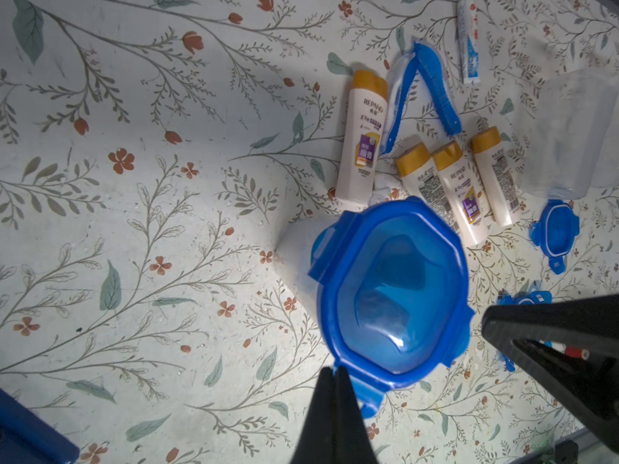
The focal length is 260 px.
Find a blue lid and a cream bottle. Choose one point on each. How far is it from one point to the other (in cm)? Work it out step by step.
Blue lid: pixel (379, 332), depth ~ 11.7 cm
Cream bottle: pixel (366, 103), depth ~ 24.5 cm
Gap across the image ~ 15.6 cm
Depth gap = 24.5 - 11.7 = 12.8 cm
Straight-line distance = sqrt(gap across the image**2 + depth gap**2) = sqrt(15.6**2 + 12.8**2) = 20.2 cm
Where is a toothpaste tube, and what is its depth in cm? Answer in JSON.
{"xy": [467, 62], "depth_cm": 31.3}
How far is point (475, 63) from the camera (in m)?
0.318
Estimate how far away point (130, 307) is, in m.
0.201
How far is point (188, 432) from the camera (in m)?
0.221
